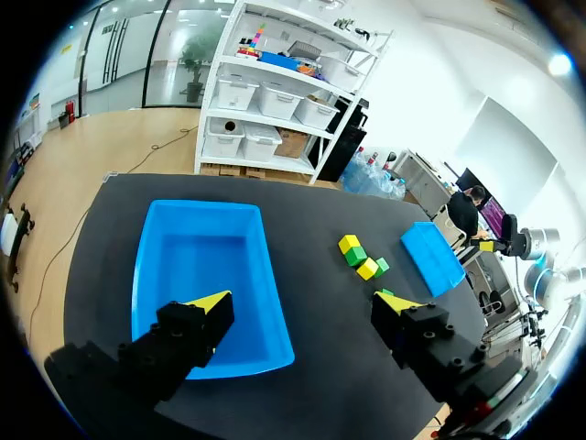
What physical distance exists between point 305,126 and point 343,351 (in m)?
1.53

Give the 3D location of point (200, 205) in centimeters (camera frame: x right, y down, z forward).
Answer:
(-14.7, -2.7, 25.2)

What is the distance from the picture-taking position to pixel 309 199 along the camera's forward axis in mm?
488

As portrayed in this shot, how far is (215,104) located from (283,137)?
68.3cm

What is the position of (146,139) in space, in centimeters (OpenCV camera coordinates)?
(-160.2, -87.1, 136.6)

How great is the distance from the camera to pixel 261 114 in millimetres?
1259

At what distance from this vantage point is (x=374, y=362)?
256 millimetres

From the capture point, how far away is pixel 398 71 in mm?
1506

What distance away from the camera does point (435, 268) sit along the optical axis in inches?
16.84

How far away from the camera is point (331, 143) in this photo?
162.6 centimetres

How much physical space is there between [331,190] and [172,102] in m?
2.85

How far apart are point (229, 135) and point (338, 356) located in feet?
4.76

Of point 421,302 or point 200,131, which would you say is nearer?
point 421,302

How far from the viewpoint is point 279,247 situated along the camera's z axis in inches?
13.79

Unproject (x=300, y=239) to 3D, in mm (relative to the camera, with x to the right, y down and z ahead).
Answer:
(-2, 31, 386)

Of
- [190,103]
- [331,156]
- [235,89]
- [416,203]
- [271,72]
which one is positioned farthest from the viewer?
[416,203]

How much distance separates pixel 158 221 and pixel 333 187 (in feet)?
6.38

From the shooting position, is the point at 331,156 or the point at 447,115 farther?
the point at 447,115

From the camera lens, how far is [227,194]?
0.38m

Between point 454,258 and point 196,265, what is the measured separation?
711mm

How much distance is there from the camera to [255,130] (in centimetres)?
142.3

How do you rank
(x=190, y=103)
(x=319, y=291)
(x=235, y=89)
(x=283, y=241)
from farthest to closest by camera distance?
(x=190, y=103)
(x=235, y=89)
(x=283, y=241)
(x=319, y=291)

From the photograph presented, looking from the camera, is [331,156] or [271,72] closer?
[271,72]
